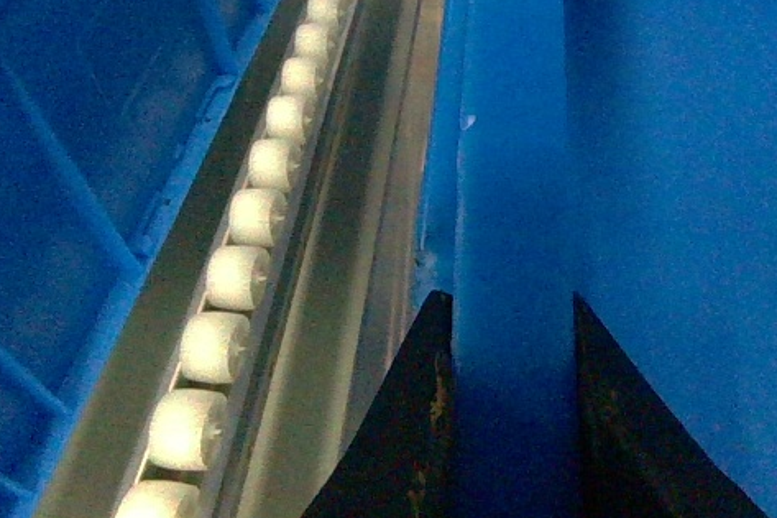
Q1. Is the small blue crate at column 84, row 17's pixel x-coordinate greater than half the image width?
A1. No.

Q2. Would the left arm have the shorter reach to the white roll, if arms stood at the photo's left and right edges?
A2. Yes.

